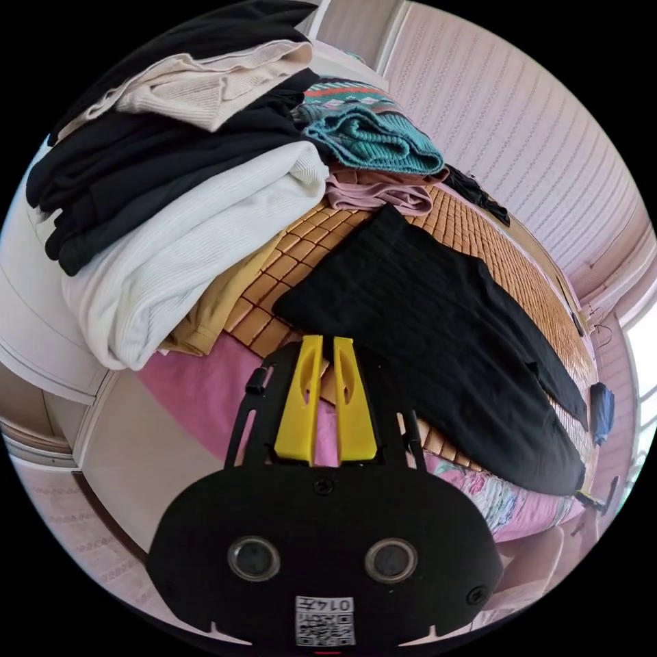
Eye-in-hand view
Report the depth value at pixel <192, 374>.
about 17.4 cm
If I'm looking through this camera, how far away is pixel <337, 243>?
about 28.5 cm
Can you estimate how far pixel <332, 161> is from pixel <214, 350>?
about 35.5 cm
